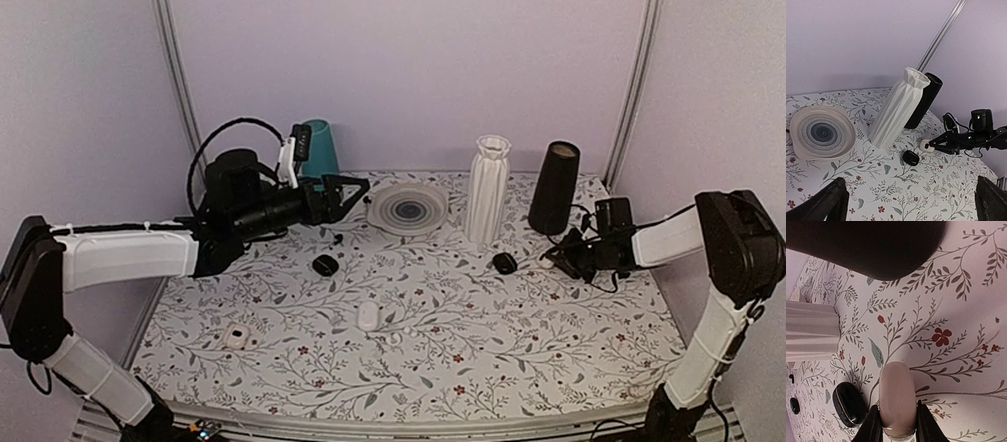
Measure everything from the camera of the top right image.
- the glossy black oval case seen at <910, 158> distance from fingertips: 37 centimeters
